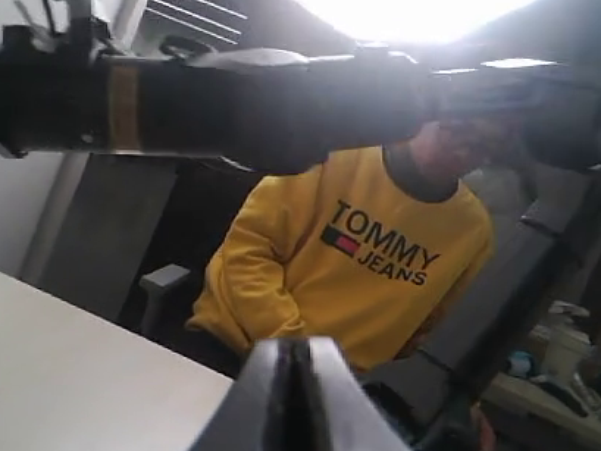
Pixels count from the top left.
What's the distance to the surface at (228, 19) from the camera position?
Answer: 316.7 cm
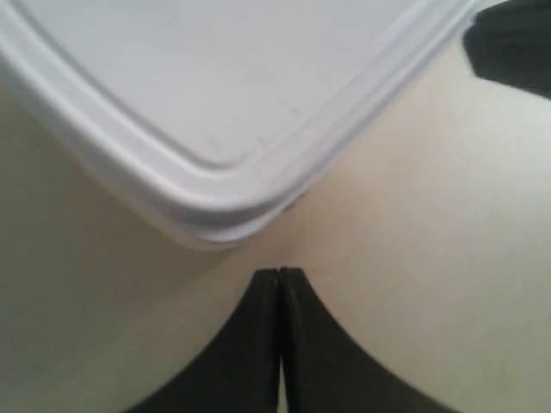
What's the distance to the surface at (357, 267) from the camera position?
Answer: 17.4 cm
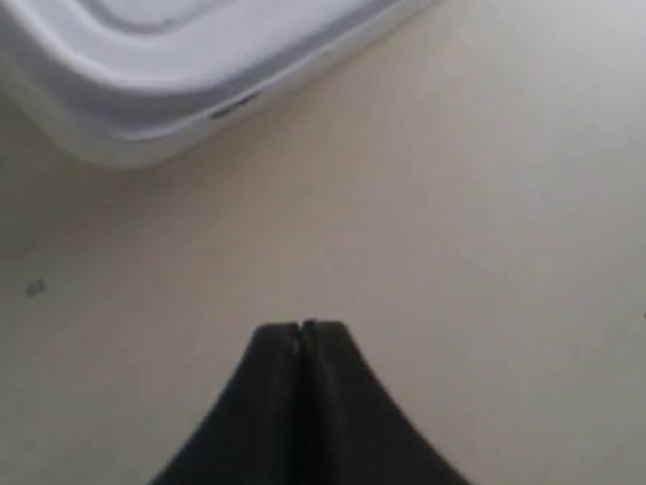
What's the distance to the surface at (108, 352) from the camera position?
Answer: 18.6 cm
